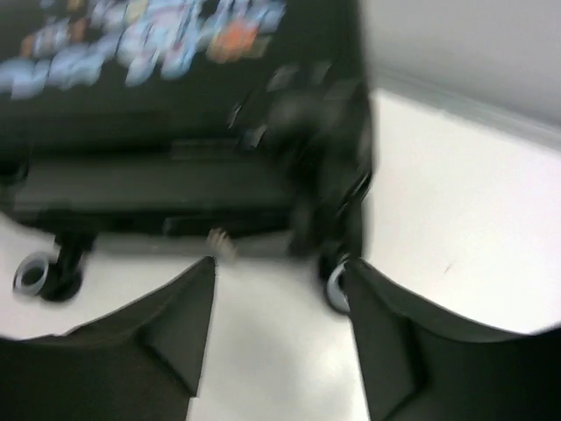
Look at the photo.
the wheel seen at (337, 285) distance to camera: 366 millimeters.
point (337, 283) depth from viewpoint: 365 millimeters.
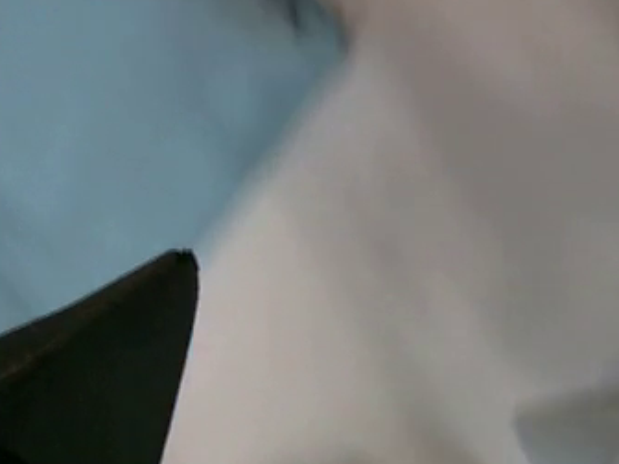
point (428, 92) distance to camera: 247 millimeters.
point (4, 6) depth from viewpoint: 330 millimeters.
